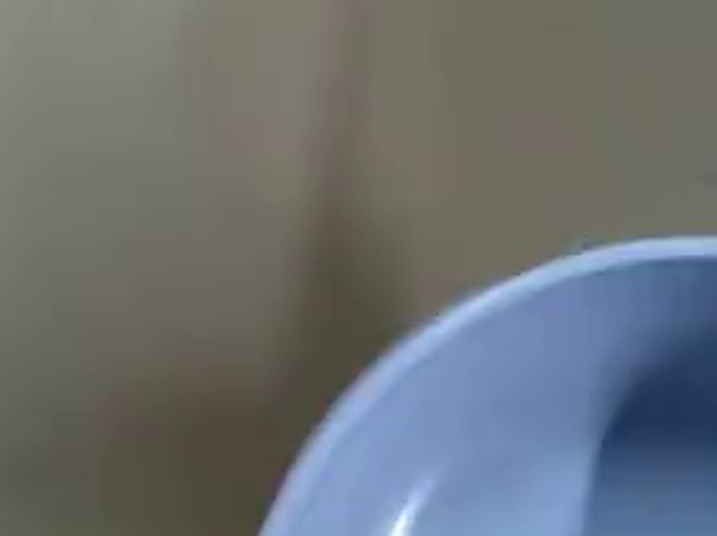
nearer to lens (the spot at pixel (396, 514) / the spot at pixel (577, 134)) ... The spot at pixel (396, 514).
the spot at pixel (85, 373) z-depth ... 232 mm.
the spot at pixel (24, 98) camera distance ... 228 mm.
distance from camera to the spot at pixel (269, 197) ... 240 mm.
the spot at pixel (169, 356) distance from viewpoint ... 236 mm.
